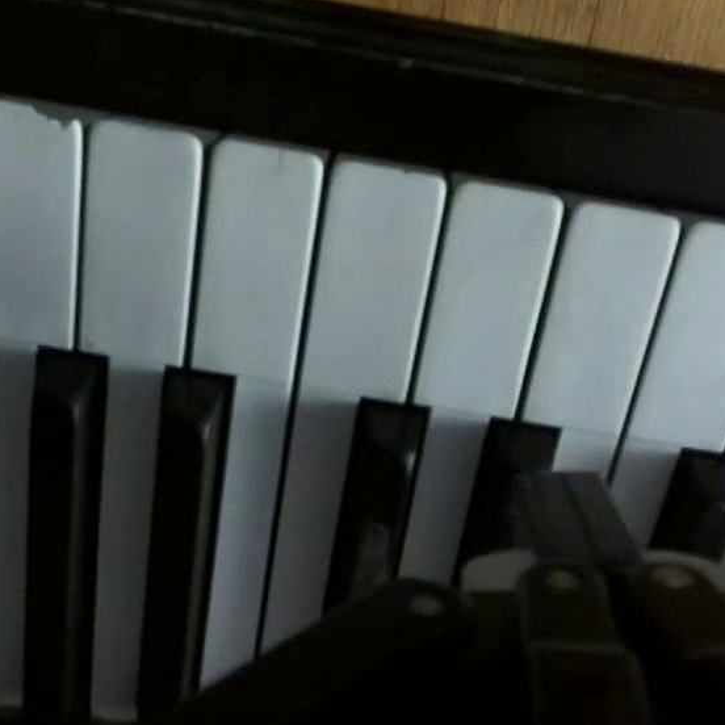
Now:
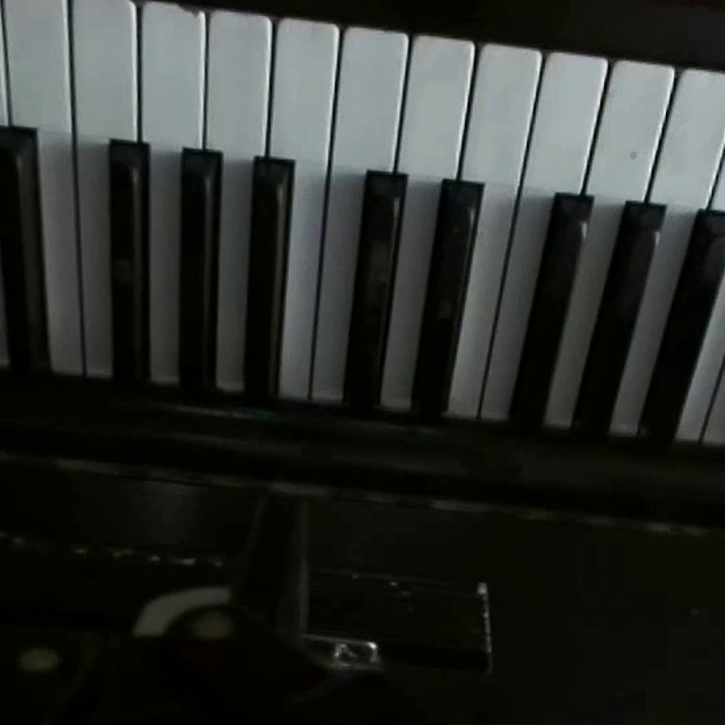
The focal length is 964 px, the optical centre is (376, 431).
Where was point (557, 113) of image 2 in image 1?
[697, 321]
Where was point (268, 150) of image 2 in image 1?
[190, 356]
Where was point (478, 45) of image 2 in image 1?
[570, 203]
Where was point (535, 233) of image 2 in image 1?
[641, 511]
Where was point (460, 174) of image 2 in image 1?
[521, 410]
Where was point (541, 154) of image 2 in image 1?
[664, 385]
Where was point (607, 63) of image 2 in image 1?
out of view
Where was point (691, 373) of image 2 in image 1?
out of view
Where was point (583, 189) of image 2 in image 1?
out of view
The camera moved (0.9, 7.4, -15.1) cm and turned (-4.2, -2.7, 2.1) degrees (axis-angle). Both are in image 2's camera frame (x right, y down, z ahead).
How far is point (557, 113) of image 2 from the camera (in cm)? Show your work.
Match in image 1: (697, 321)
Lens distortion: small
With the camera's turn undone = (697, 321) rotated by (4.2, 2.7, -2.1) degrees = (747, 233)
Disparity in x = 747 - 557 = 190 px
Pixels from centre = 747 - 376 = 371 px
Depth = (focal length * move right - pixels from centre * move ahead) / disparity = (964 * 0.9 - 371 * (-15.1)) / 190 = (867.6 - (-5602.1)) / 190 = 6469.7 / 190 = 34.1 cm
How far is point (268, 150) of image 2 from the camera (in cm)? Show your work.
Match in image 1: (190, 356)
Lens distortion: small
With the camera's turn undone = (190, 356) rotated by (4.2, 2.7, -2.1) degrees = (232, 291)
Disparity in y = 291 - 150 = 141 px
Pixels from centre = 291 - 431 = -140 px
Depth = (focal length * move down - pixels from centre * move ahead) / disparity = (964 * 7.4 - (-140) * (-15.1)) / 141 = (7133.6 - 2114) / 141 = 5019.6 / 141 = 35.6 cm
